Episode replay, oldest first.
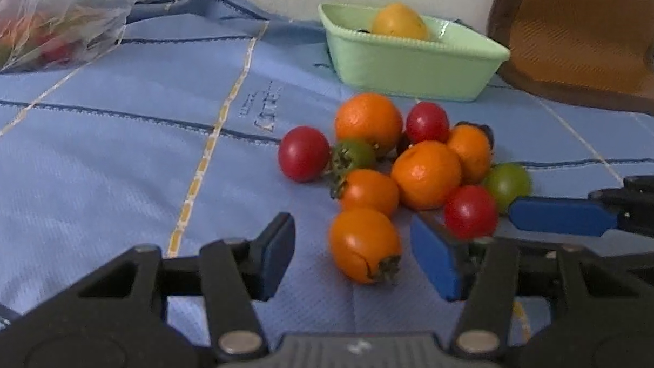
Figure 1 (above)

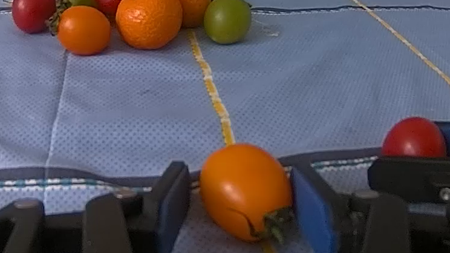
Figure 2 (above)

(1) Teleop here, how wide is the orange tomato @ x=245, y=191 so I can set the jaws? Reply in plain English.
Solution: The physical width of the orange tomato @ x=245, y=191 comes out to 29 millimeters.
